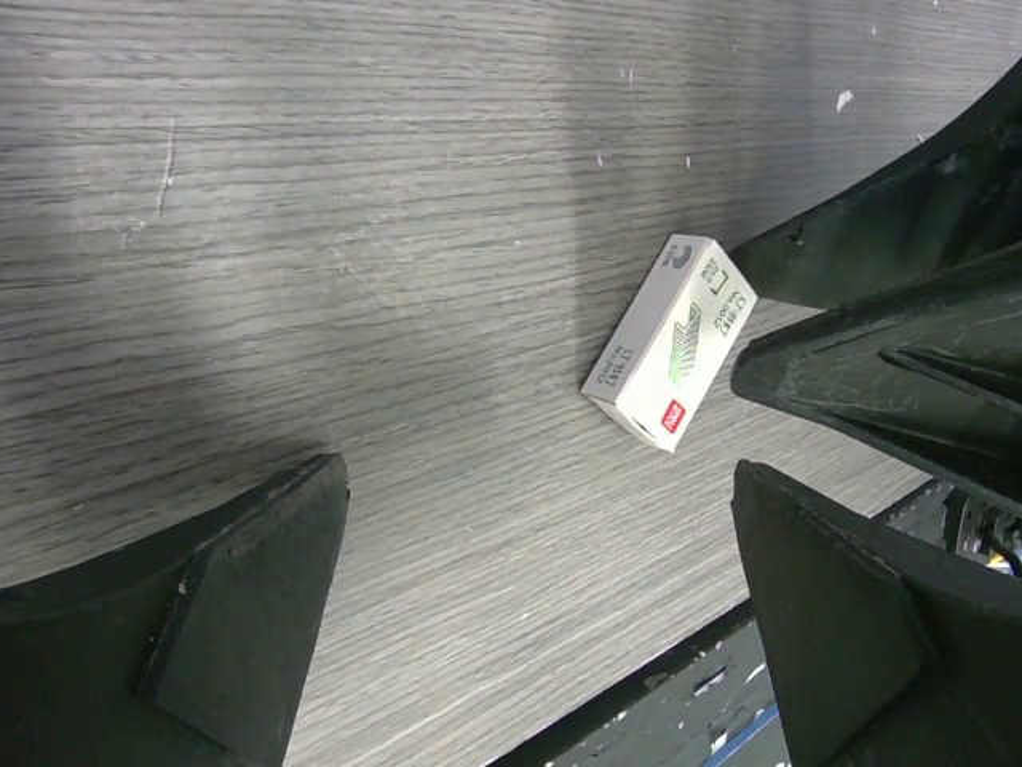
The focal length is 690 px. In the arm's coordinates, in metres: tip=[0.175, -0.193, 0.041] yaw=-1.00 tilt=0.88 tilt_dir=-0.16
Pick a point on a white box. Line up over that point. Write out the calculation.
White box: pixel (660, 363)
Spot straight below the gripper: (458, 433)
Offset right in the picture ≈ 0.054 m
Offset up in the picture ≈ 0.013 m
Picture right, in the arm's axes = (cos(yaw), sin(yaw)) = (cos(-1.00), sin(-1.00)) = (0.540, -0.841)
Picture up, in the arm's axes = (-sin(yaw), cos(yaw)) = (0.841, 0.540)
Move = offset right · picture right + offset up · picture up = 0.054 · (0.540, -0.841) + 0.013 · (0.841, 0.540) = (0.040, -0.038) m
Target = tip + move = (0.175, -0.193) + (0.040, -0.038) = (0.215, -0.231) m
Distance to move = √(0.040² + (-0.038)²) = 0.055 m
Already lined up (within 0.02 m)? 0.055 ≥ 0.02, so no
